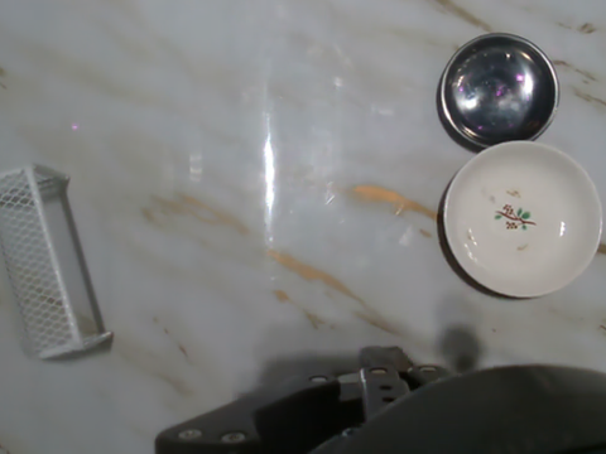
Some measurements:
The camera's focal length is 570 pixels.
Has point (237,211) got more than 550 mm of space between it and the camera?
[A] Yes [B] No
[B] No

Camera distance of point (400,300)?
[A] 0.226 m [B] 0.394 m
[B] 0.394 m

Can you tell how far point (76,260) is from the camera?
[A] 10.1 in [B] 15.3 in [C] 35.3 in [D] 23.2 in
[B] 15.3 in

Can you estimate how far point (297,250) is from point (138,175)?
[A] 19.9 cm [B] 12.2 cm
[B] 12.2 cm

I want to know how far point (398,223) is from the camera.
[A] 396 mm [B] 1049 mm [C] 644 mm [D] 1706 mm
[A] 396 mm

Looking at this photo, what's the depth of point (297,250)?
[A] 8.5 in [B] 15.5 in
[B] 15.5 in

